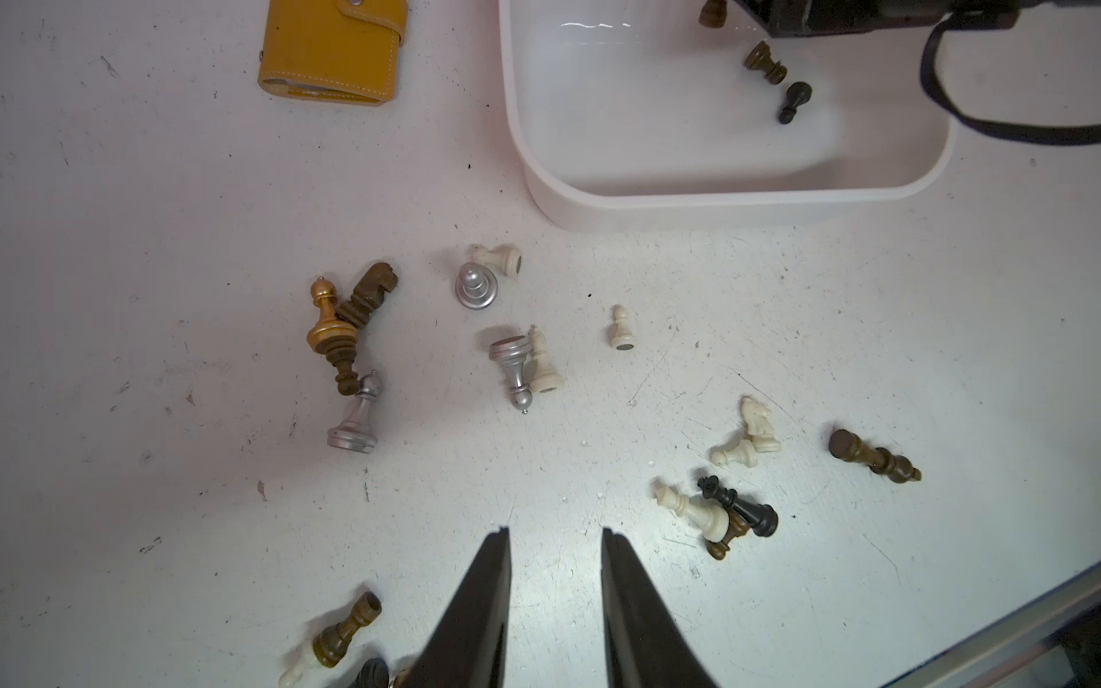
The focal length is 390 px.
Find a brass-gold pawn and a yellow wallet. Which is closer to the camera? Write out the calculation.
Brass-gold pawn: pixel (330, 337), depth ≈ 20.7 cm
Yellow wallet: pixel (330, 41), depth ≈ 23.1 cm
Depths: 20.7 < 23.1
Closer: brass-gold pawn
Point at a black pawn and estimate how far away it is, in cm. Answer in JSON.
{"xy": [800, 89], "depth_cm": 26.1}
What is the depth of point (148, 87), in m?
0.234
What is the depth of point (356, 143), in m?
0.242
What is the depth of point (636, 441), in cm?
23.6
